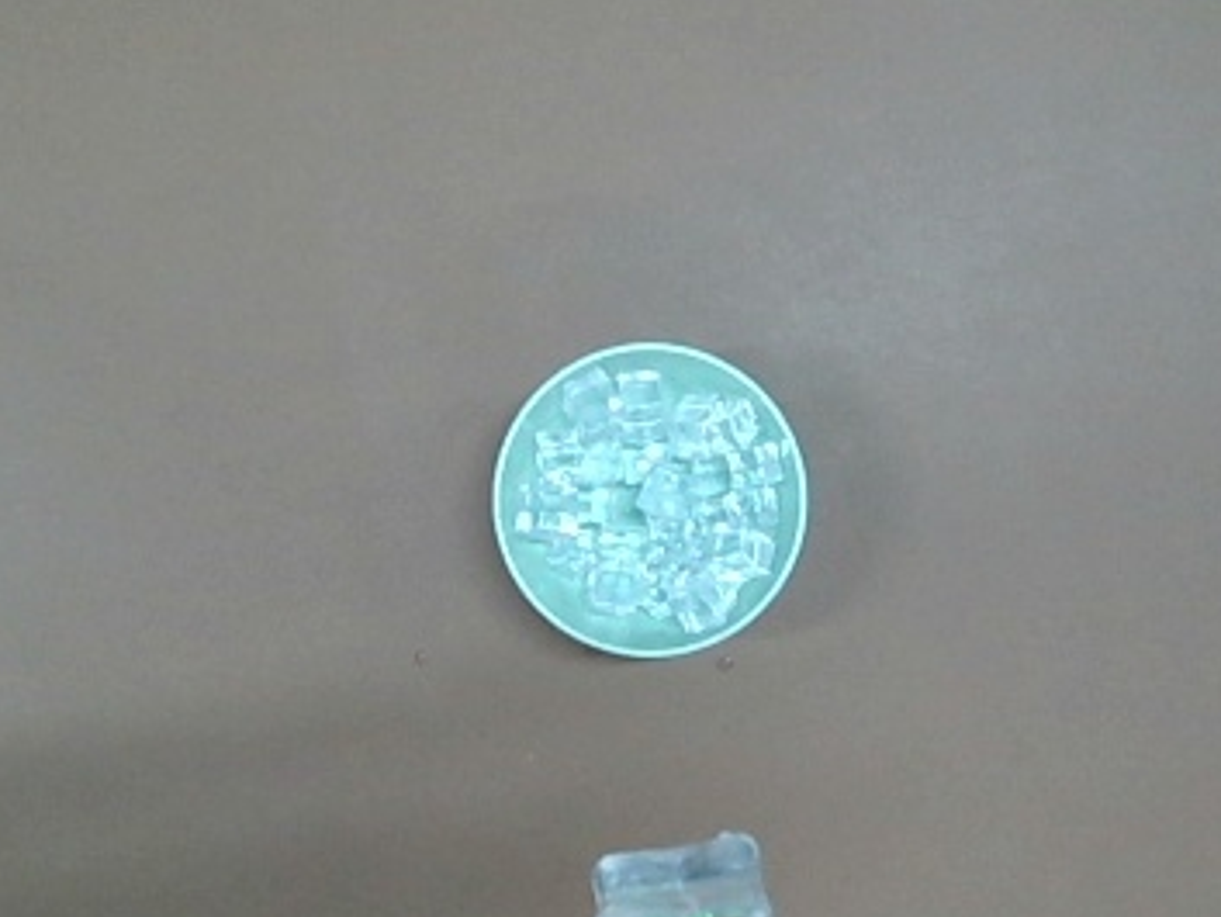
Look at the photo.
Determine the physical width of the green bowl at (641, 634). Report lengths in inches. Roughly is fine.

5

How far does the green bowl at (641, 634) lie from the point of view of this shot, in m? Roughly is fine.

0.60

